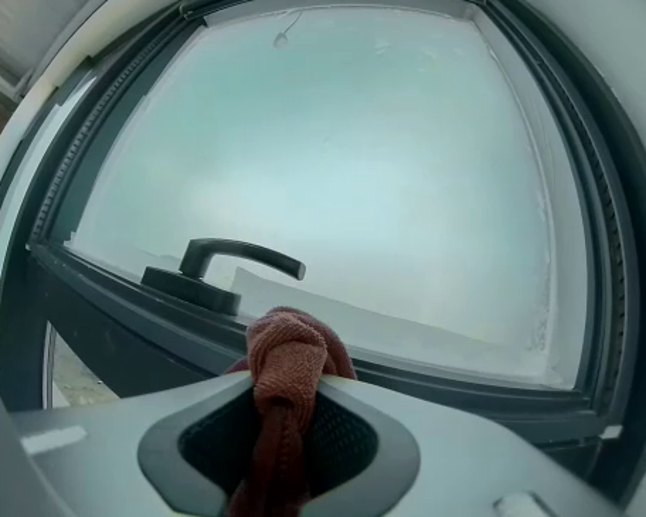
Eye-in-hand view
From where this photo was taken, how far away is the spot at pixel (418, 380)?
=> about 12.6 cm
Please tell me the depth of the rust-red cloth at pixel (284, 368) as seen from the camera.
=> about 8.1 cm
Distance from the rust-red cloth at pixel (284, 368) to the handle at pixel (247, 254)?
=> about 11.2 cm
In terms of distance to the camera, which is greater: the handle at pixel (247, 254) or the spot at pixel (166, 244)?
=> the spot at pixel (166, 244)
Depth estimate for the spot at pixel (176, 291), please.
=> about 16.7 cm
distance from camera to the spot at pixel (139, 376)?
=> about 12.3 cm
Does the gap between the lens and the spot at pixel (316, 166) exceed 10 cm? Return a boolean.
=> true
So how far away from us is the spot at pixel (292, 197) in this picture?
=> about 22.6 cm
